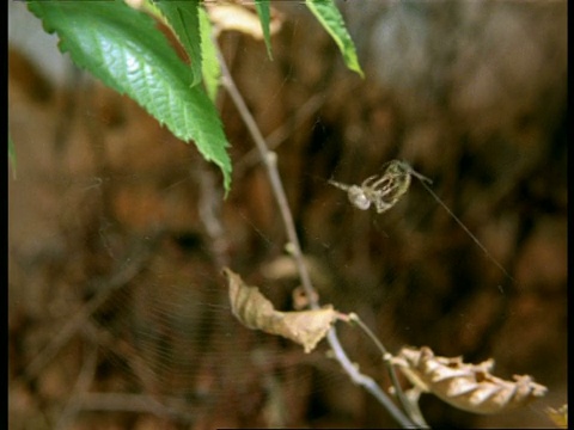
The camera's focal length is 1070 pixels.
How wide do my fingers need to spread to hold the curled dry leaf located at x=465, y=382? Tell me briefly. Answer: 9 mm
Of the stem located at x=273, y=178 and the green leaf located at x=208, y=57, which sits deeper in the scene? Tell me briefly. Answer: Looks like the stem.
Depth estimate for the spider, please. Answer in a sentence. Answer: The spider sits about 201 mm away.
